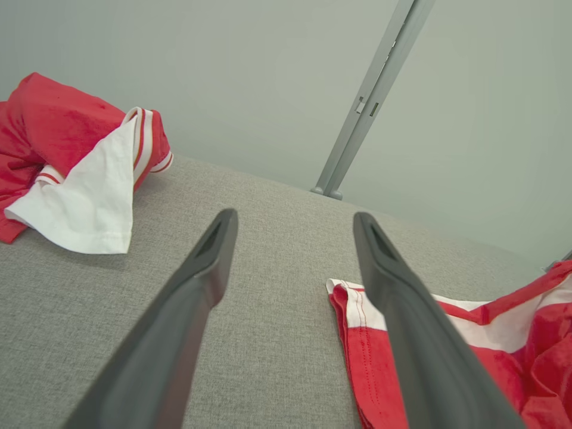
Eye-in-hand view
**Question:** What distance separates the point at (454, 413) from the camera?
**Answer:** 54 millimetres

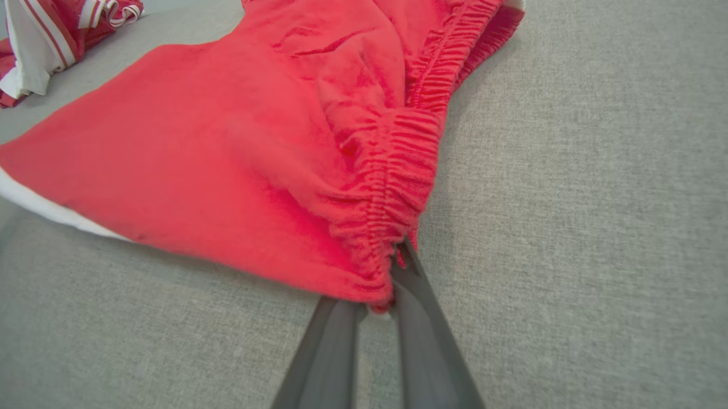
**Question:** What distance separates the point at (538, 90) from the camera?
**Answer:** 147 millimetres

